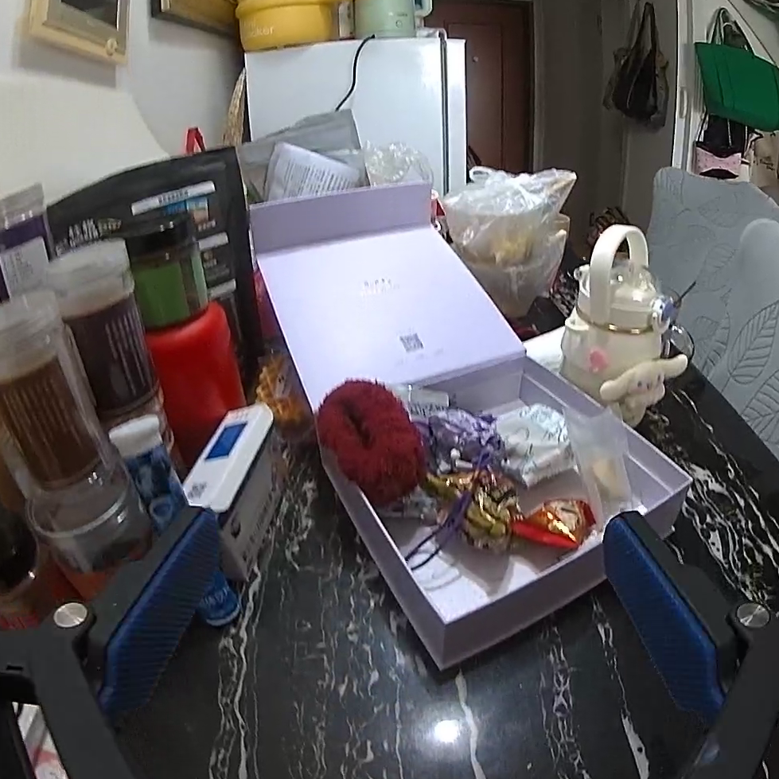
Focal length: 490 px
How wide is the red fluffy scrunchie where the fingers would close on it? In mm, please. 61 millimetres
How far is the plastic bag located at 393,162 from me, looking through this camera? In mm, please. 811 millimetres
